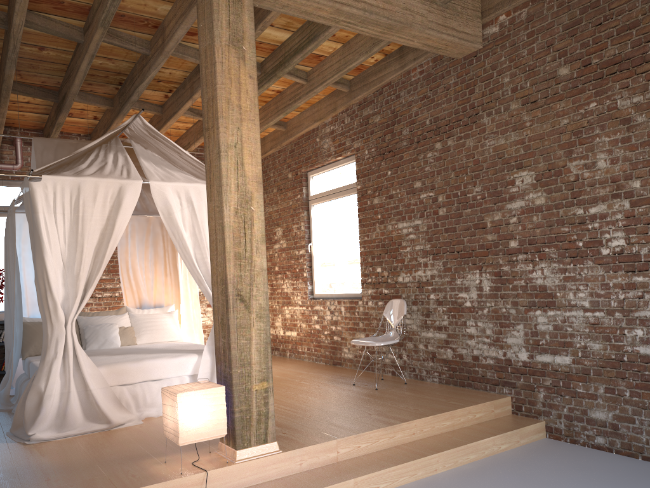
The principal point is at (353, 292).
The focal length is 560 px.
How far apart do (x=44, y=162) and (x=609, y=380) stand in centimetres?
525

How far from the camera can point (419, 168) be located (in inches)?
232

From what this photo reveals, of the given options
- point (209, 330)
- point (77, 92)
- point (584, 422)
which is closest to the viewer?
point (584, 422)

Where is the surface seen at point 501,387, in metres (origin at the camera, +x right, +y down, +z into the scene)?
(1.37, 0.88, 5.15)

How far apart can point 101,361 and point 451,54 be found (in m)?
4.24

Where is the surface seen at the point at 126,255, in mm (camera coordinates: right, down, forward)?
(-2816, -464, 6965)

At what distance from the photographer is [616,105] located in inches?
162

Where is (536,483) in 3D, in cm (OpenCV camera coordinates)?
(124, 128, 377)

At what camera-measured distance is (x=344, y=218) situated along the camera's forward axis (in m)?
7.24

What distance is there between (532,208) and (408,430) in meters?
2.14

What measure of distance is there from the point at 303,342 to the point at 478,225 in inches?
144

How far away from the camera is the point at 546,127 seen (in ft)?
15.2

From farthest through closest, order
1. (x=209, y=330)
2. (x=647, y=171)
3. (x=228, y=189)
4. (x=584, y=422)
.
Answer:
(x=209, y=330), (x=584, y=422), (x=647, y=171), (x=228, y=189)

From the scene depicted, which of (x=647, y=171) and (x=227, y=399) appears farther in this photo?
(x=647, y=171)

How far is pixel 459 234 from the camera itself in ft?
18.0

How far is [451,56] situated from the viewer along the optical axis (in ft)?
16.8

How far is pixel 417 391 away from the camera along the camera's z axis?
552 centimetres

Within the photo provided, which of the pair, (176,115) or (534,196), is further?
(176,115)

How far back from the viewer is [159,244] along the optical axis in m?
7.21

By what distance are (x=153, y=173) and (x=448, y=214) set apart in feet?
9.27

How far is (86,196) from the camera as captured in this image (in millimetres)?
4636

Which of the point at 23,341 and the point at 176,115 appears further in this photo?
the point at 176,115

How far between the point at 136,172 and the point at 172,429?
2572mm
